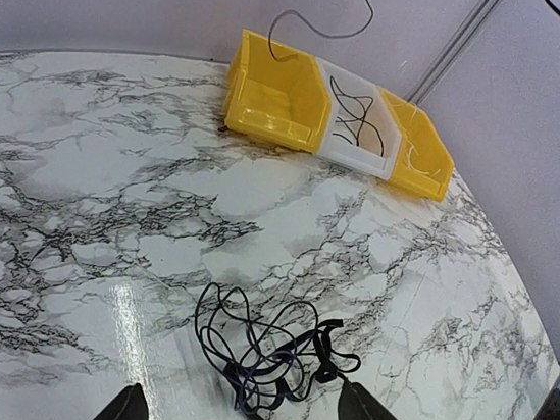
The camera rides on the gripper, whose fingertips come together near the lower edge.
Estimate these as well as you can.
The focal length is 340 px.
How far is the yellow bin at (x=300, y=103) displaced sideways from the gripper fingers? Tell me briefly.
=> From here, 84 mm to the right.
vertical distance from gripper axis to the yellow bin (tool frame)? Answer in a sentence.
=> It's 50 mm up.
Checking: how far is the yellow bin from my camera right now? Tell me briefly.
=> Depth: 470 mm.
